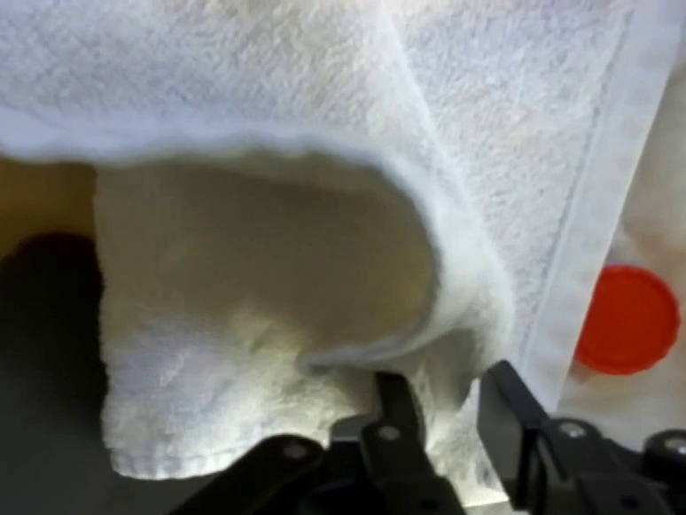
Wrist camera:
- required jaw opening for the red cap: 2.6 centimetres
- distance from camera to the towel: 13.5 centimetres
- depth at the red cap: 18.5 centimetres
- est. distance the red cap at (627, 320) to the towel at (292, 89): 11.5 centimetres
